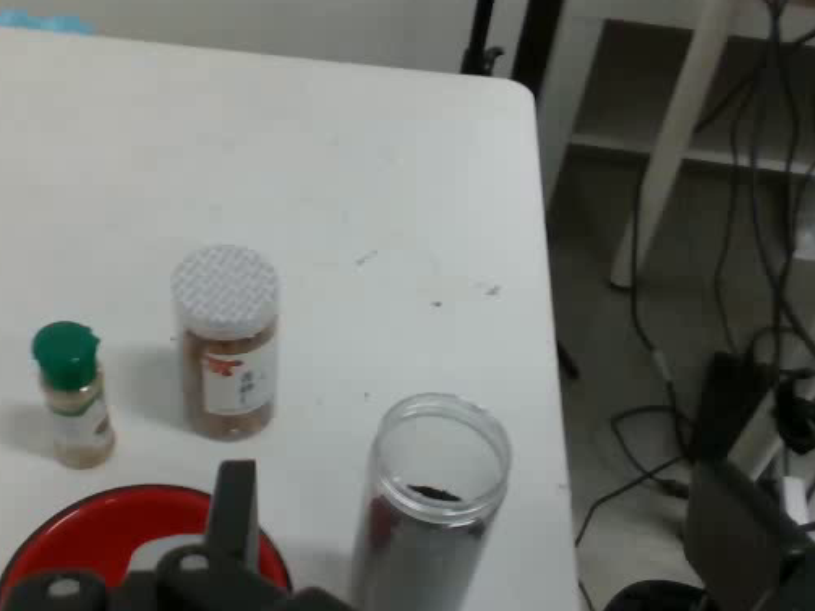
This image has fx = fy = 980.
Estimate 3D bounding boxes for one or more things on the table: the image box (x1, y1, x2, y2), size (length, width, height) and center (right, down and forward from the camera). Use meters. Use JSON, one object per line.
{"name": "green-capped spice bottle", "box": [32, 321, 115, 468], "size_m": [0.035, 0.034, 0.102], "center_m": [-0.200, 0.060, 0.578]}
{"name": "jar with white lid", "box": [172, 245, 279, 441], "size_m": [0.061, 0.060, 0.118], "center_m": [-0.113, 0.030, 0.609]}

